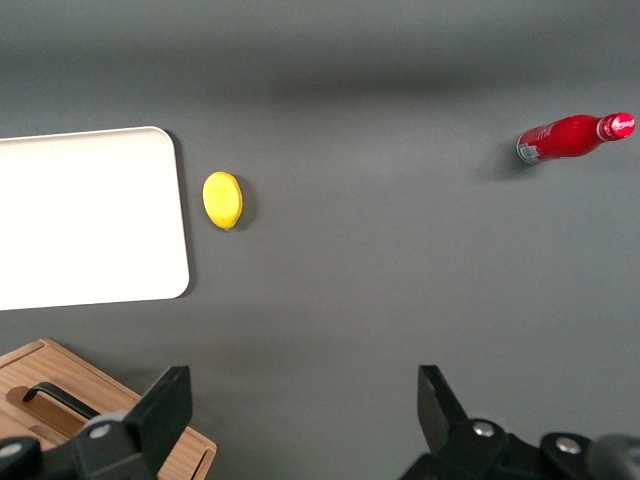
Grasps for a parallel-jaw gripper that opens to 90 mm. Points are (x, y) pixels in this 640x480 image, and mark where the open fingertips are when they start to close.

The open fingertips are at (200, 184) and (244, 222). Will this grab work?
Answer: Yes

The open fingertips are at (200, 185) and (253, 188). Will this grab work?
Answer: Yes

